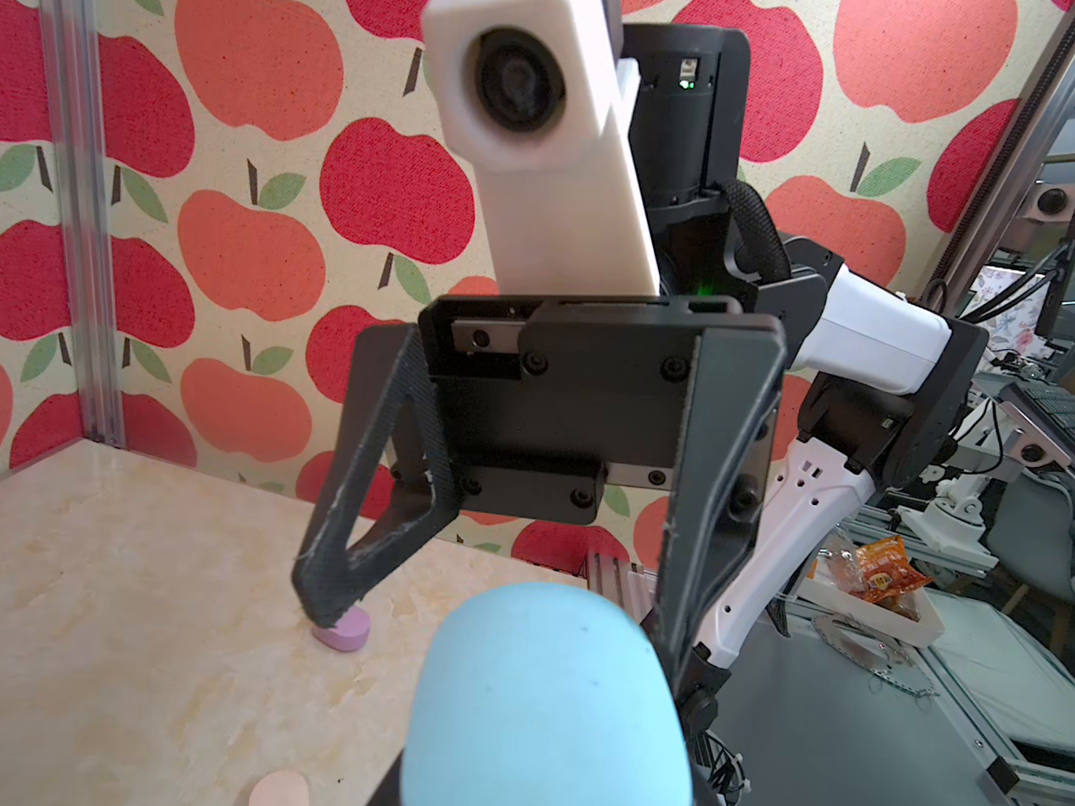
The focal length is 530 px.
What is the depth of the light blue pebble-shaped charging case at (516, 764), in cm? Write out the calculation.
Physical size ≈ 3.9 cm
Edges: (403, 764), (688, 764)
Size in pixels = 688 − 403 = 285 px
Depth = focal length × physical size ÷ size in pixels = 530 × 3.9 ÷ 285 = 7.3 cm
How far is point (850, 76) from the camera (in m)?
0.561
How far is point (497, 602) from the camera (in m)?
0.091
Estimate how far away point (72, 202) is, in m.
0.638
